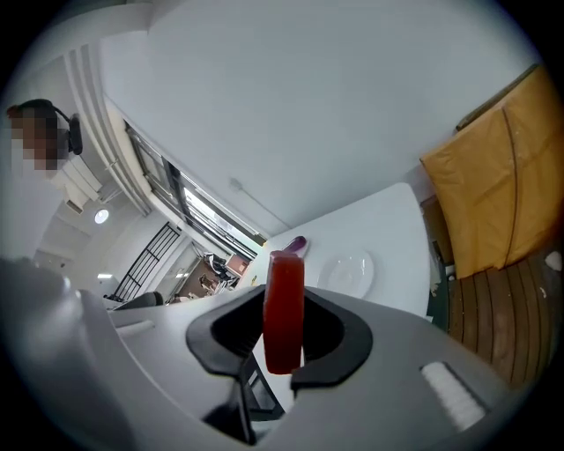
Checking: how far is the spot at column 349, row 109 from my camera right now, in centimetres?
35.3cm.
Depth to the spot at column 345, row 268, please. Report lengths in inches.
I'd say 12.5in.
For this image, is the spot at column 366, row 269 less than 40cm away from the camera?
Yes
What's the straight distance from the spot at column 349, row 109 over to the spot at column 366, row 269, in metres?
Around 0.508m, point to point.
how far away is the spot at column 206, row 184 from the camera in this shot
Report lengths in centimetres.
112.8cm, roughly.
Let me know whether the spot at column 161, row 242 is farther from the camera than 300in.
No
